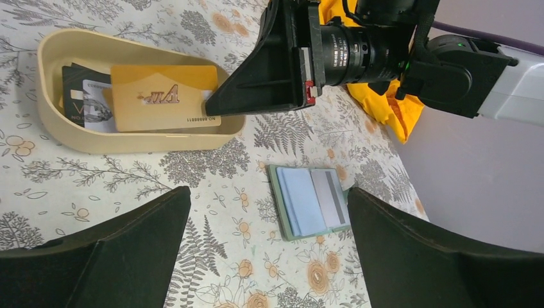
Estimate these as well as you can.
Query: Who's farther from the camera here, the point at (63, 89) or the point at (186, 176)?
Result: the point at (186, 176)
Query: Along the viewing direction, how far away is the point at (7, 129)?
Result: about 20.4 cm
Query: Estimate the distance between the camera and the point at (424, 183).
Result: about 77.2 cm
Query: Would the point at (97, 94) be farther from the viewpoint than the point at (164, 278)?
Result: yes
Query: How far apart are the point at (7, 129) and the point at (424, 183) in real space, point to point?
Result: about 84.9 cm
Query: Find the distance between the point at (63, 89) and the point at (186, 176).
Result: about 12.8 cm
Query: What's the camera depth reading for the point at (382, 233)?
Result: about 10.3 cm
